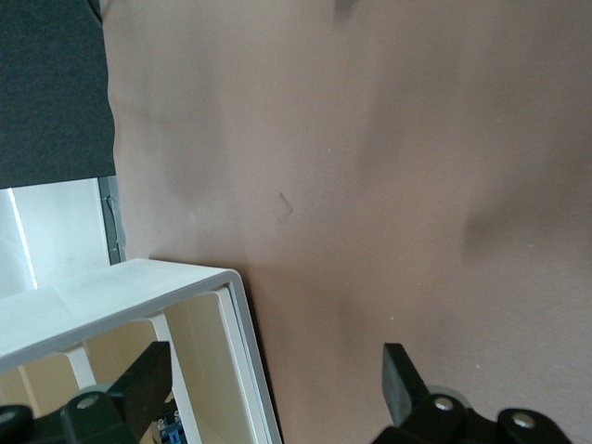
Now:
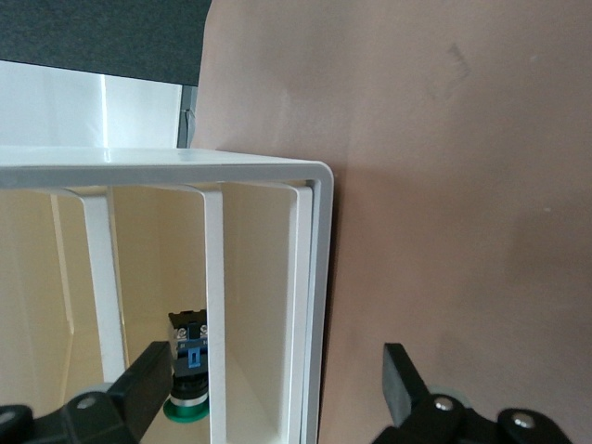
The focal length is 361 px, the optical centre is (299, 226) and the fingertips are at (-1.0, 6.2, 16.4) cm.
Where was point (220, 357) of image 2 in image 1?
[194, 431]
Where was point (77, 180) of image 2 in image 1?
[65, 343]
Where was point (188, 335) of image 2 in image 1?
[166, 423]
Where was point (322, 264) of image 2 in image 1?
[250, 336]
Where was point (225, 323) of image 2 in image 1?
[191, 403]
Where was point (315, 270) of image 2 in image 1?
[246, 342]
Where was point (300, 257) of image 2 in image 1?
[233, 337]
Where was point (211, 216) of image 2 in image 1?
[160, 331]
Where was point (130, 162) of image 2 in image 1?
[95, 315]
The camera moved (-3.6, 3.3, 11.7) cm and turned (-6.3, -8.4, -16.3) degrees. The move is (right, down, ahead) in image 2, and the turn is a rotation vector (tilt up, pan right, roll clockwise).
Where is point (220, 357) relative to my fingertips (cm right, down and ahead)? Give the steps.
In image 1: (194, 431)
Lens distortion: small
Corrected for the turn = (194, 431) rotated by (6.3, 8.4, 16.3) degrees = (210, 348)
Disparity in x = 210 - 220 = -10 px
Pixels from centre = 210 - 299 = -89 px
Depth = (focal length · move right - pixels from centre · move ahead) / disparity = (361 · (-3.6) - (-89) · 11.7) / (-10) = (-1299.6 - (-1041.3)) / (-10) = -258.3 / (-10) = 25.8 cm
Right of the camera = (x - centre x) · depth / focal length = (220 - 299) · 25.8 / 361 = -5.6 cm
Down from the camera = (y - centre y) · depth / focal length = (357 - 226) · 25.8 / 361 = 9.4 cm
From the fingertips = (right, down, depth) - fingertips = (-5.6, 9.4, 25.8) - (-1.0, 6.2, 16.4) = (-4.6, 3.2, 9.4) cm
Would closing now pinch that exact spot? no
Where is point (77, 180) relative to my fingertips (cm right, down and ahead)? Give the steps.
In image 1: (65, 343)
Lens distortion: small
Corrected for the turn = (65, 343) rotated by (6.3, 8.4, 16.3) degrees = (122, 238)
Disparity in y = 238 - 180 = 58 px
Pixels from centre = 238 - 226 = 12 px
Depth = (focal length · move down - pixels from centre · move ahead) / disparity = (361 · 3.3 - 12 · 11.7) / 58 = (1191.3 - 140.4) / 58 = 1050.9 / 58 = 18.1 cm
Right of the camera ≈ -11.3 cm
Down from the camera ≈ -2.3 cm
From the fingertips = (right, down, depth) - fingertips = (-11.3, -2.3, 18.1) - (-1.0, 6.2, 16.4) = (-10.3, -8.5, 1.7) cm
Would closing now pinch that exact spot? no
